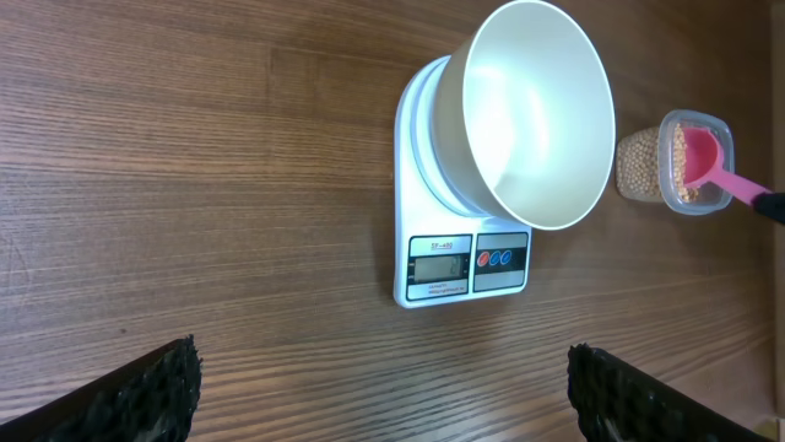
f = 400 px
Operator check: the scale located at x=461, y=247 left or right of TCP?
right
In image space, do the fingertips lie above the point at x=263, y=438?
yes
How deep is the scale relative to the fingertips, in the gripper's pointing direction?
0.236 m
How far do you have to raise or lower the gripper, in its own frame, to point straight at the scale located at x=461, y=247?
down 0.103 m
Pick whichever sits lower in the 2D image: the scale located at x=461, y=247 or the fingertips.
the fingertips
